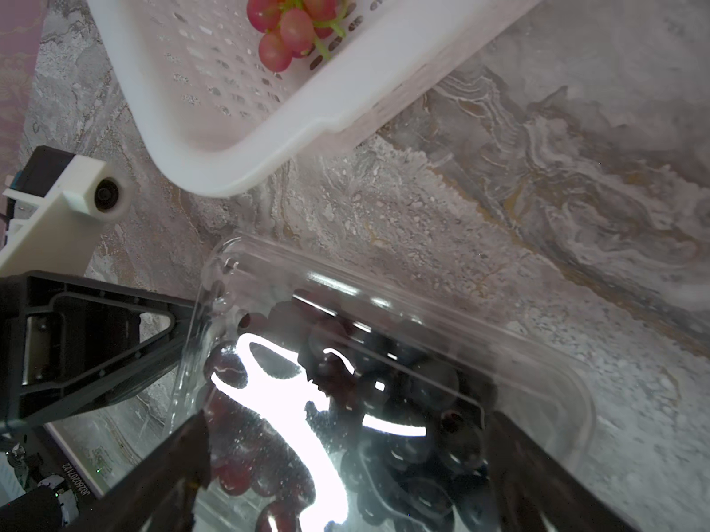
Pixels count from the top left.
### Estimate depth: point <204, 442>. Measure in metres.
About 0.095 m

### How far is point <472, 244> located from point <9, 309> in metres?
About 0.227 m

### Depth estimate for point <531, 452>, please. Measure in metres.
About 0.082 m

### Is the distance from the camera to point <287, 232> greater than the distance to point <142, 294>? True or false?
True

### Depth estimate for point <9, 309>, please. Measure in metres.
About 0.129 m

